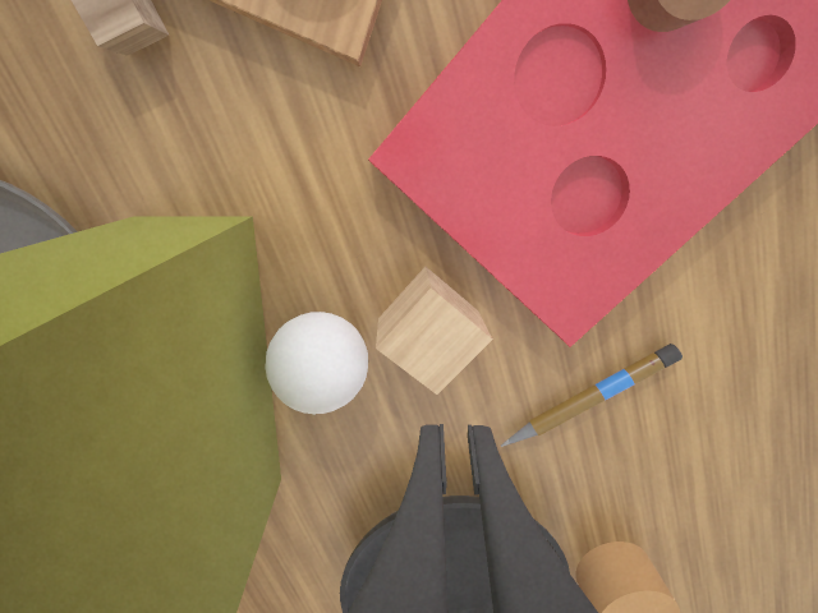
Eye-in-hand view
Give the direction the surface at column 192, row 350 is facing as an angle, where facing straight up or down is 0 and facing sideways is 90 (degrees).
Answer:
90
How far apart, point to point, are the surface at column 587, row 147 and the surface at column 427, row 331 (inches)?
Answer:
4.2
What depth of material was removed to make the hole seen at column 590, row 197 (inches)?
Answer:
0.3
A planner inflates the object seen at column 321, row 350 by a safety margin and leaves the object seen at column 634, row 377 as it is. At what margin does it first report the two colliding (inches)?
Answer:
3.7
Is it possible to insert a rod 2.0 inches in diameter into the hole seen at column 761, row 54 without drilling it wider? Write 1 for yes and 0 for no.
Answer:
0
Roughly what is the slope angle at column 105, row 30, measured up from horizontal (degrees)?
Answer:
0
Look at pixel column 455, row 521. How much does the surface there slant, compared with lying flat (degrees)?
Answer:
0
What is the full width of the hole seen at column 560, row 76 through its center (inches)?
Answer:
1.5
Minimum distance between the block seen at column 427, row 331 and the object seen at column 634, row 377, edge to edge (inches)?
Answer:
2.6
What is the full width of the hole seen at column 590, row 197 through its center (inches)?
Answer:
1.4
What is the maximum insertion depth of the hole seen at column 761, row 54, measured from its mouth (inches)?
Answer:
0.3
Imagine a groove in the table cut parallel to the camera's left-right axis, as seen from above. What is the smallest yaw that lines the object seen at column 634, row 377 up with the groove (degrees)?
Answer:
33
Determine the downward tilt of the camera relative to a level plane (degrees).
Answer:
70
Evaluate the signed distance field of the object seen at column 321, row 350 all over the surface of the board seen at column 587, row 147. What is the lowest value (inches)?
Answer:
2.5
